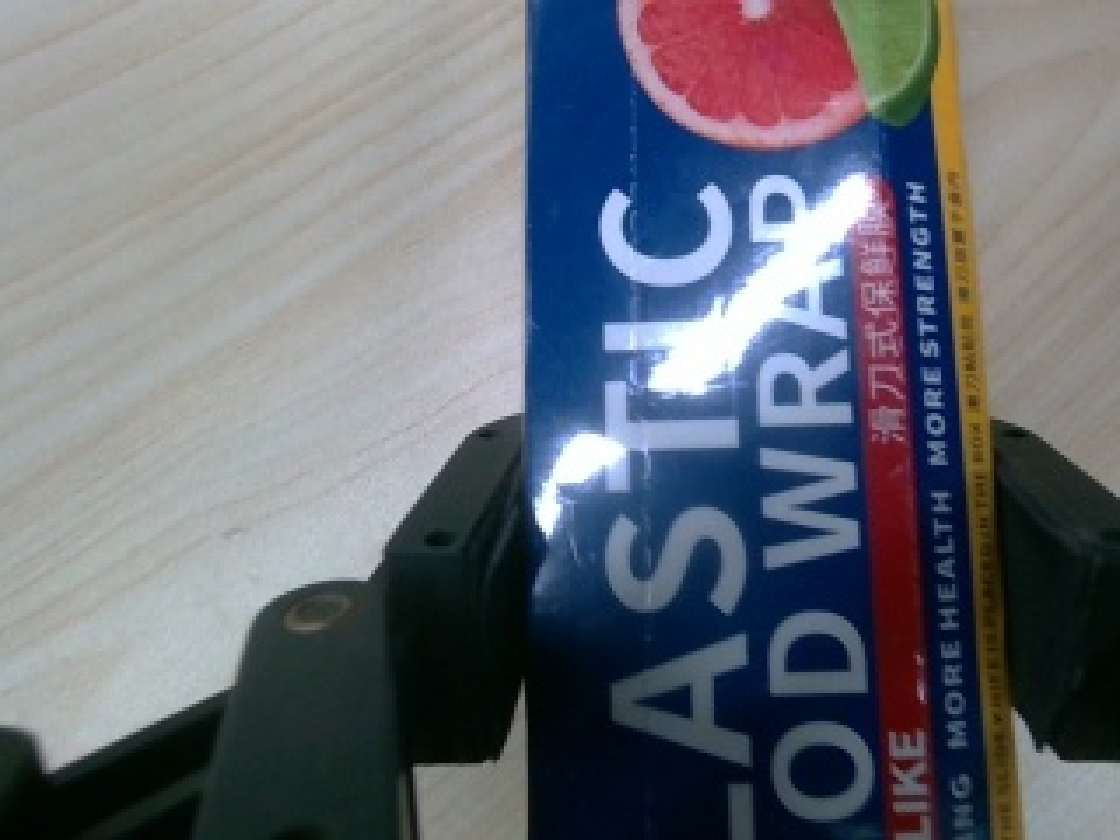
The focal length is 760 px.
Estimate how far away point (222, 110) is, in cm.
13.2
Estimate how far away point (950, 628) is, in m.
0.069
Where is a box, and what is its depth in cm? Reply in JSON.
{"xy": [768, 659], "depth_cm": 6.8}
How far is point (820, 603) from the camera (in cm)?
6.8
